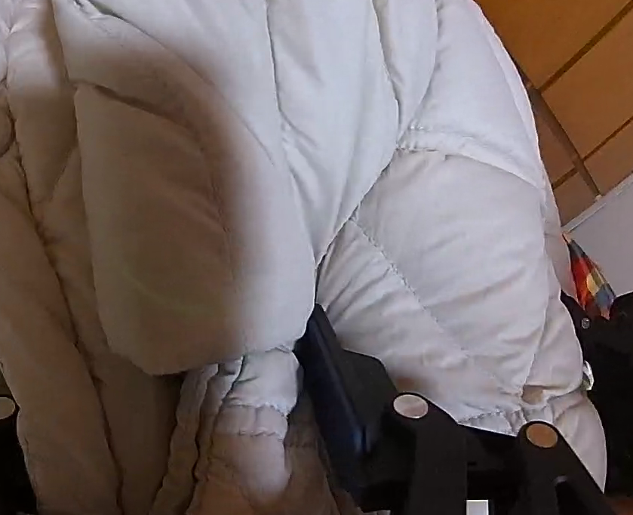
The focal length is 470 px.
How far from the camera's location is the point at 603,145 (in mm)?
874

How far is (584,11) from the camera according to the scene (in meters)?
0.503

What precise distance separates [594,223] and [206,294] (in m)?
1.466

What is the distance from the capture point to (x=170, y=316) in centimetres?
8.0

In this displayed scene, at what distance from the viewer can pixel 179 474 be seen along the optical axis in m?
0.083

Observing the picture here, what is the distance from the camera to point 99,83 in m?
0.072

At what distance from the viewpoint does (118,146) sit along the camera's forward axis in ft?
0.242

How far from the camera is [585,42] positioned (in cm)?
57.0

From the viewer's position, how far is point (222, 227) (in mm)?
82

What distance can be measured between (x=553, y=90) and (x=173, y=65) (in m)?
0.741

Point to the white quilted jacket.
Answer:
[249, 123]

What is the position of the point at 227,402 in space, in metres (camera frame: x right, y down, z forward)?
(-0.017, 0.029, 0.088)

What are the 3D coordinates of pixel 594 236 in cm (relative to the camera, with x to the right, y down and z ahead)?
(87.3, -3.5, 124.9)

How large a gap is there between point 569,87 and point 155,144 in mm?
774

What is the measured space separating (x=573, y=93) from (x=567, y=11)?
199 mm
